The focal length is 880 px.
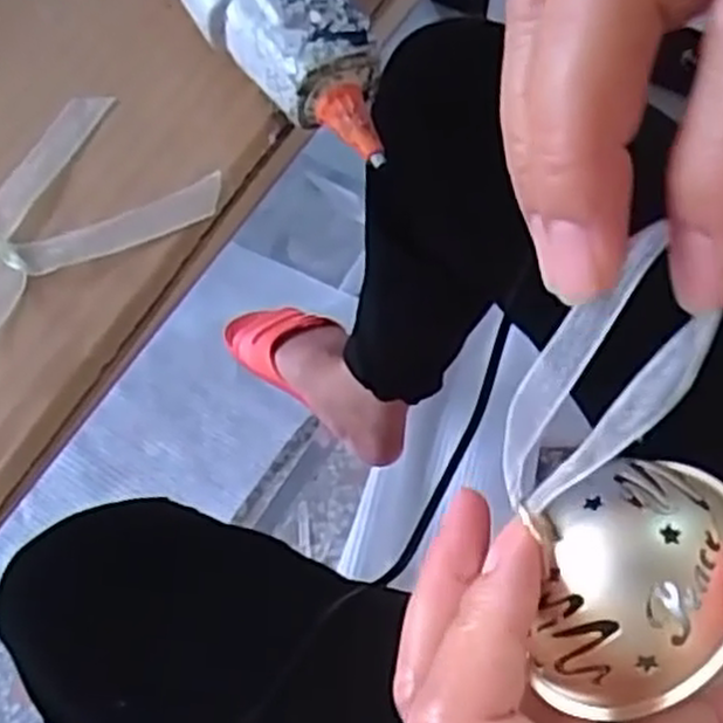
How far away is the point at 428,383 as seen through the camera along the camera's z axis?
74.3cm

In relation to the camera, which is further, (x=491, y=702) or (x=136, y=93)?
(x=136, y=93)

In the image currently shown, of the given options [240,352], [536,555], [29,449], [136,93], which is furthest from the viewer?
[240,352]

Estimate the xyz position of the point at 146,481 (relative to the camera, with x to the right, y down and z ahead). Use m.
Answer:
(-0.243, 0.136, 0.980)

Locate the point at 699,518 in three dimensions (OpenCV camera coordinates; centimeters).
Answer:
(7.0, 3.3, 18.5)

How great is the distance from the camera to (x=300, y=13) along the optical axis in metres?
0.23

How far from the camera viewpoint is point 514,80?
6.39 inches

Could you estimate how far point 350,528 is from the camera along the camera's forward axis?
0.98 metres

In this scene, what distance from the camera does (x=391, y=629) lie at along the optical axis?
0.41m

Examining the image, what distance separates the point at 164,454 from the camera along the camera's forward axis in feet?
3.30

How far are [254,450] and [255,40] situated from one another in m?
0.80

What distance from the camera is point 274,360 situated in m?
0.89

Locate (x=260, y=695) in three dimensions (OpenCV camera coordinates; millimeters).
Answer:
(-46, 153, 394)

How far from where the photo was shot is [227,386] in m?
1.06

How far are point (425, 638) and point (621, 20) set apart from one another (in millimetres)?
133

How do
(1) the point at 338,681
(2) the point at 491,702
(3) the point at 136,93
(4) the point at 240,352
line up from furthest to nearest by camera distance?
(4) the point at 240,352 → (1) the point at 338,681 → (3) the point at 136,93 → (2) the point at 491,702

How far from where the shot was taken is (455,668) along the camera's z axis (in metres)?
0.17

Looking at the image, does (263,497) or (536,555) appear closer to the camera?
(536,555)

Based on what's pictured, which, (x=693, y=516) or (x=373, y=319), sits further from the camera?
(x=373, y=319)

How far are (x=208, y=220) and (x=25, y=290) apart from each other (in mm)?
51

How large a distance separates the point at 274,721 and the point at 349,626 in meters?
0.06

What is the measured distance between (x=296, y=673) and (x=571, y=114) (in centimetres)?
32.4

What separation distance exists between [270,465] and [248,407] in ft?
0.26
